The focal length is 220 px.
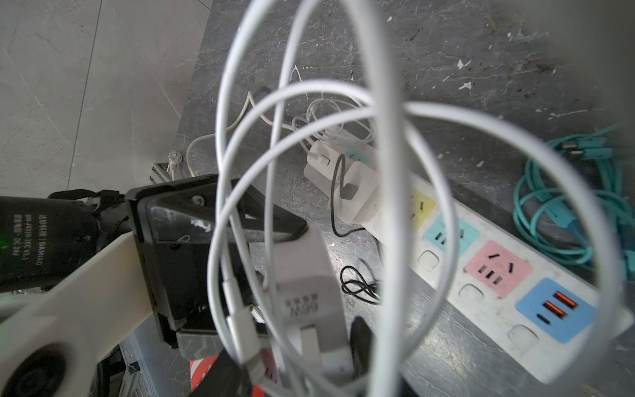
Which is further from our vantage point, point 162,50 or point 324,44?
point 162,50

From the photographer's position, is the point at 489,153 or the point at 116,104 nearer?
the point at 489,153

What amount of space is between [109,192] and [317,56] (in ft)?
1.061

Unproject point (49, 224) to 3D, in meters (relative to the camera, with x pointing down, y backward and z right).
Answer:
(0.016, -0.144, -0.165)

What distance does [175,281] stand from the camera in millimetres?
133

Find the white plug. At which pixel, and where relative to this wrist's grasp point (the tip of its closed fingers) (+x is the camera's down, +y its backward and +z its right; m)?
(306,275), offset (-0.022, 0.005, 0.002)

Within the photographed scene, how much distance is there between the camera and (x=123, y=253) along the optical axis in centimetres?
12.6

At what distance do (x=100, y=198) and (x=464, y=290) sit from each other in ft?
1.077

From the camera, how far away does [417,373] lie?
249mm

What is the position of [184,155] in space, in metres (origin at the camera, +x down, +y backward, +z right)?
(-0.103, -0.577, -0.309)

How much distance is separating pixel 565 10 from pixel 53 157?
2.934ft

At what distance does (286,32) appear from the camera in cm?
39.5

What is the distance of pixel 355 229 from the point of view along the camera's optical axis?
0.299 meters

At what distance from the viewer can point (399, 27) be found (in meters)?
0.282

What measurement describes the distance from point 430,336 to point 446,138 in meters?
0.205

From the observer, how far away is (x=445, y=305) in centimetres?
23.8

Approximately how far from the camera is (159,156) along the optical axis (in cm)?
69.1

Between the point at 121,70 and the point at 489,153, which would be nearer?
the point at 489,153
